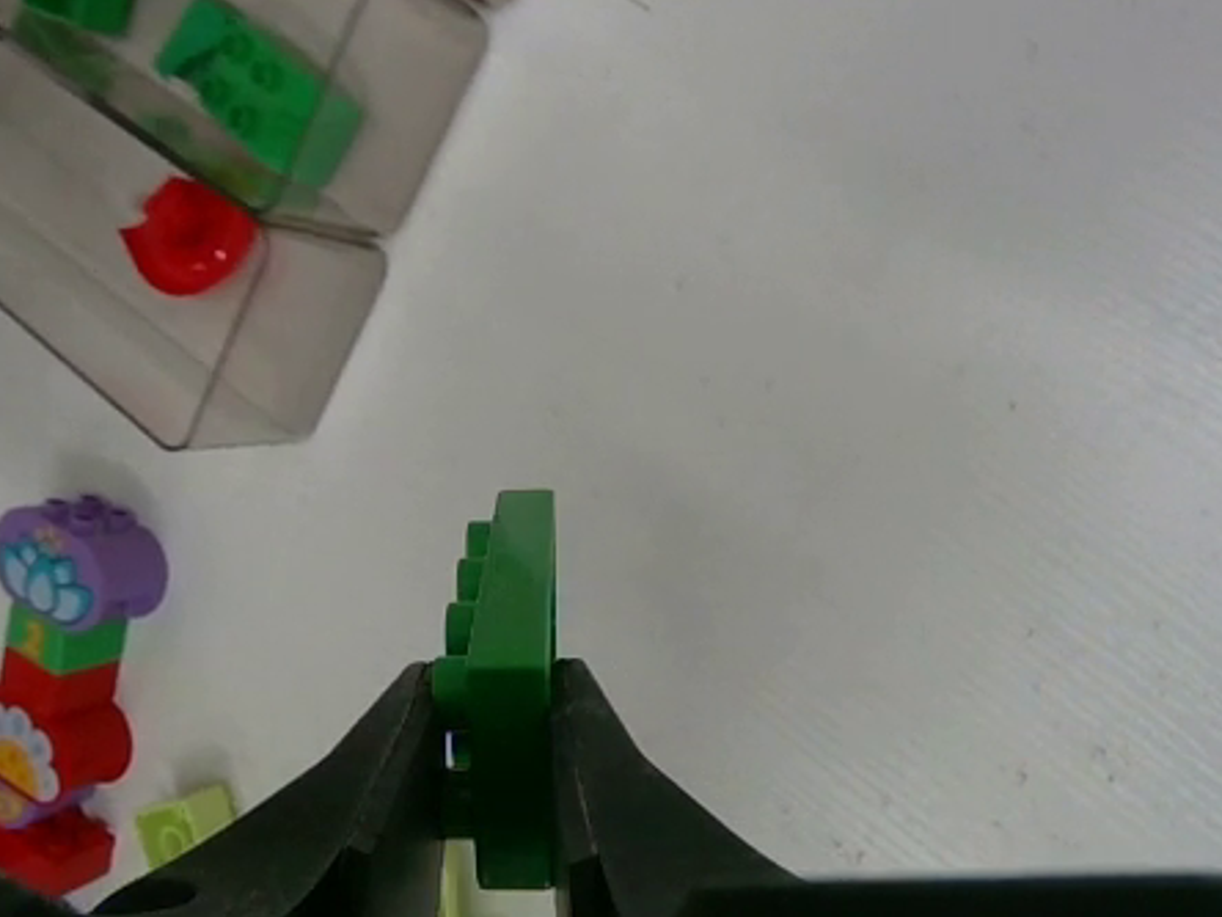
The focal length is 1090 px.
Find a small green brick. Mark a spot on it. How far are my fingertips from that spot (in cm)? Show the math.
Where the fingertips would meet: at (501, 686), depth: about 14.9 cm
Small green brick: at (48, 645), depth: about 41.3 cm
Ahead = object depth - fingertip depth = 41.3 - 14.9 = 26.4 cm
Right of the fingertips: about -18.2 cm
Down from the fingertips: about 1.9 cm
Straight-line distance = sqrt(ahead^2 + right^2 + down^2) = sqrt(26.4^2 + (-18.2)^2 + 1.9^2) = 32.1 cm
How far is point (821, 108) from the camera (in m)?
0.29
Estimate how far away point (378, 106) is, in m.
0.31
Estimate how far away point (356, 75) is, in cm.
29.5
